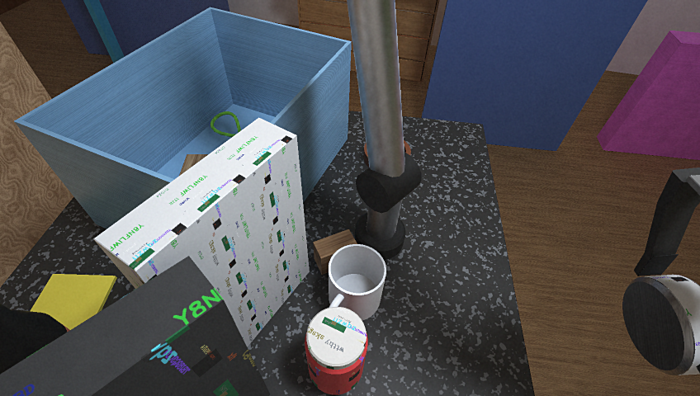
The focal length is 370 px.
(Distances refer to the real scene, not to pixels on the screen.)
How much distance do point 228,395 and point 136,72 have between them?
0.523m

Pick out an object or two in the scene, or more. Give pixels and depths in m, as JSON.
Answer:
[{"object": "jar", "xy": [336, 350], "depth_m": 0.406}, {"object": "tile", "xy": [73, 297], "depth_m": 0.548}, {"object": "box", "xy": [225, 225], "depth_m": 0.348}, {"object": "can", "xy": [664, 322], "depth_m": 0.321}]

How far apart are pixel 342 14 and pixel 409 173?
1.994 meters

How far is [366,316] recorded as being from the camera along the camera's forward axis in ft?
1.776

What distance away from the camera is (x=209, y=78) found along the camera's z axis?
2.547 feet

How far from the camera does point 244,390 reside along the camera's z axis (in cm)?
40.6

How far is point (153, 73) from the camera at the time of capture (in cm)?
64.5

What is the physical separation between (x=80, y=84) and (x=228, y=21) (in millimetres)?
299

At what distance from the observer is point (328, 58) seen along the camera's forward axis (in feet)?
2.252

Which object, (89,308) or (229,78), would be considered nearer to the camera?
(89,308)

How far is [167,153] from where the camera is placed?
2.413 ft

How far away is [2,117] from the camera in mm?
856

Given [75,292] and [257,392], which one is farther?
[75,292]

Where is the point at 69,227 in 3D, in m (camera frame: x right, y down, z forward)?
(-0.481, 0.050, 0.637)

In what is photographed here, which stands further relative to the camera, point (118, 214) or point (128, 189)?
point (118, 214)

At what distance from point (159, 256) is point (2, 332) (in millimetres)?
193

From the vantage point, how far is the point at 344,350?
0.406 meters

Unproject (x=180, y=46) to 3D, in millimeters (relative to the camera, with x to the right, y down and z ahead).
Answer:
(-310, -277, 679)
